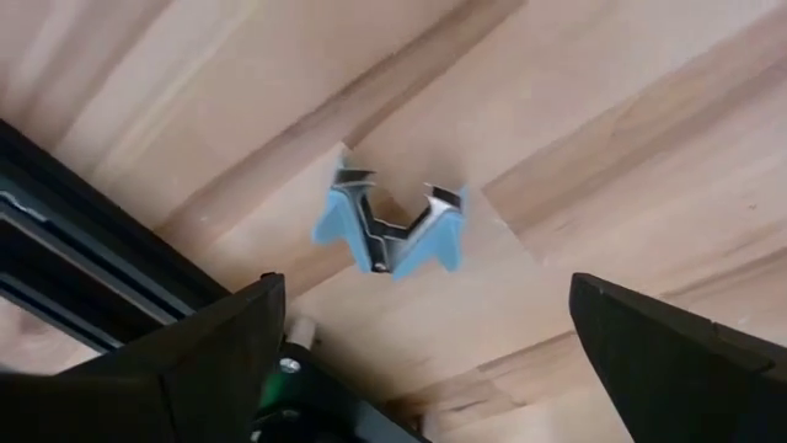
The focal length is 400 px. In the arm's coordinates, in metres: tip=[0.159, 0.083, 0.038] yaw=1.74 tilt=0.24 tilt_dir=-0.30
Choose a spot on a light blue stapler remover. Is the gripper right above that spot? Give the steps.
Light blue stapler remover: at (391, 247)
Where the gripper would land: (437, 229)
Offset right in the image ~ -0.017 m
Offset up in the image ~ -0.016 m
Image right, in the arm's axes = (cos(yaw), sin(yaw)) = (cos(1.74), sin(1.74)) = (-0.168, 0.986)
Image up, in the arm's axes = (-sin(yaw), cos(yaw)) = (-0.986, -0.168)
Move = offset right * image right + offset up * image up = -0.017 * (-0.168, 0.986) + (-0.016) * (-0.986, -0.168) = (0.019, -0.014) m
Goal = tip + move = (0.159, 0.083) + (0.019, -0.014) = (0.178, 0.069) m
Length of the move = sqrt(0.019**2 + (-0.014)**2) = 0.024 m
Lined up (within 0.02 m)? 0.024 >= 0.02, so no
